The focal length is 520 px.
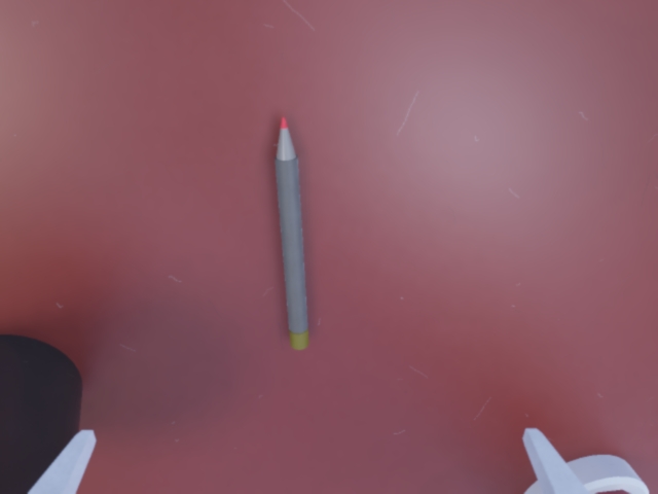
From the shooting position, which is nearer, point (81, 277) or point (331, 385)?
point (81, 277)

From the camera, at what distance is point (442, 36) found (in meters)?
0.191

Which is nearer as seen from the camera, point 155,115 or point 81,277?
point 155,115

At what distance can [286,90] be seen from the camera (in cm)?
19.0

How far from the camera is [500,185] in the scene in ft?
0.750

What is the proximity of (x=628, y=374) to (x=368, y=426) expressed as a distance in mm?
161

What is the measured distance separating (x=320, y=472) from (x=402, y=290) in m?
0.129

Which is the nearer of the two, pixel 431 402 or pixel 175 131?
pixel 175 131

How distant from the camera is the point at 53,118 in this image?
0.179 m

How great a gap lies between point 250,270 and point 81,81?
9.6 cm

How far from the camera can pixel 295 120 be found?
19.6 cm

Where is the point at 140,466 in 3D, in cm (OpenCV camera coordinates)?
(-9.8, 11.4, 27.0)

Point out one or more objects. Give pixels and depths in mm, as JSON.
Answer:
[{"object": "pen", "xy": [292, 238], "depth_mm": 211}]

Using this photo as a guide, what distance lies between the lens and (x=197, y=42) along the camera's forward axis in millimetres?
176

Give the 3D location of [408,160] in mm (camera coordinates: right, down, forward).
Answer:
(33, -36, 214)

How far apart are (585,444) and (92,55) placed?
354mm

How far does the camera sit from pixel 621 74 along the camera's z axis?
0.213 m

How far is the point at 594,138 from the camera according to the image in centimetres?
22.6
